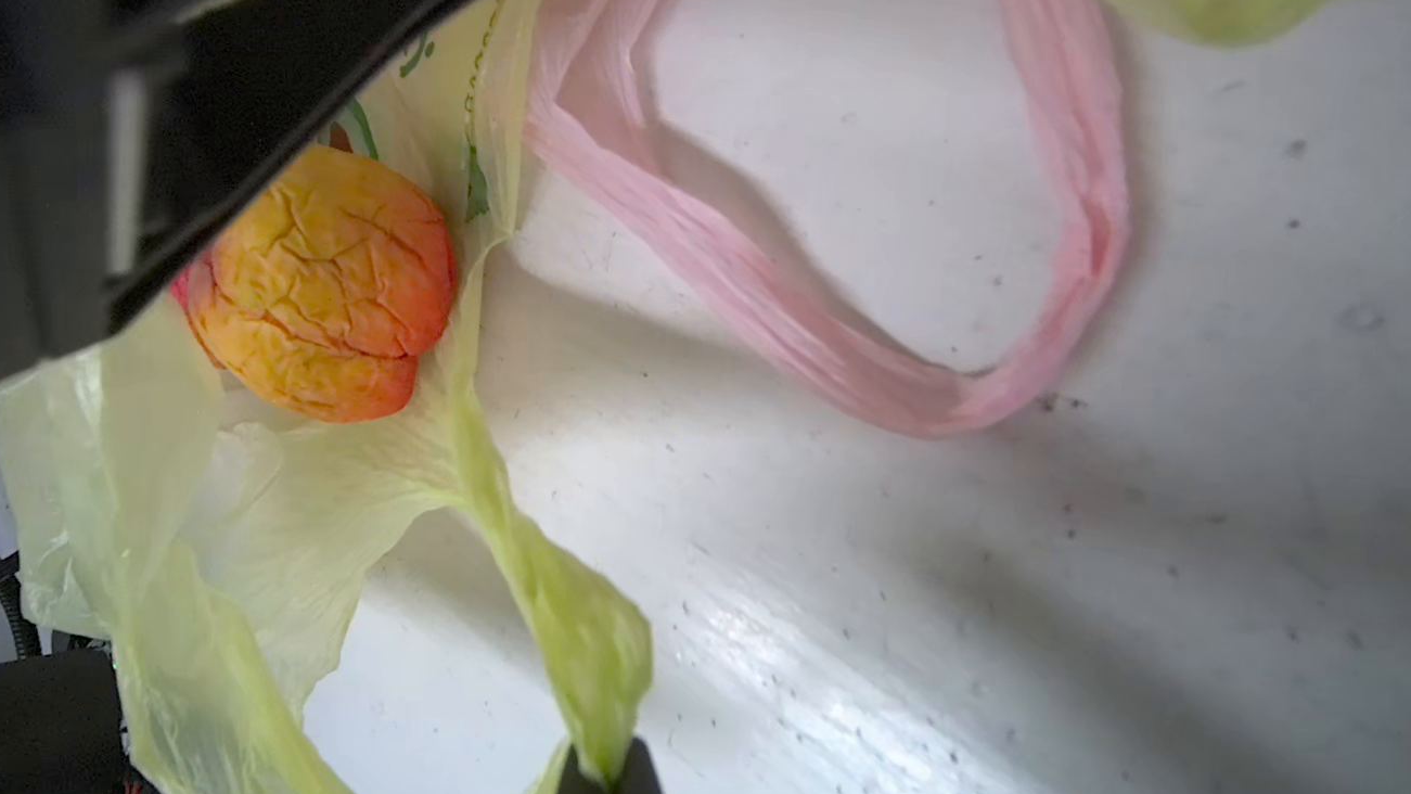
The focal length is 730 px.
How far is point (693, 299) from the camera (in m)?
0.168
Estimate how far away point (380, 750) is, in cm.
23.1
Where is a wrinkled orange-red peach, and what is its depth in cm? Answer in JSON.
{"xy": [318, 294], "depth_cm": 17.1}
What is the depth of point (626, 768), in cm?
8.6
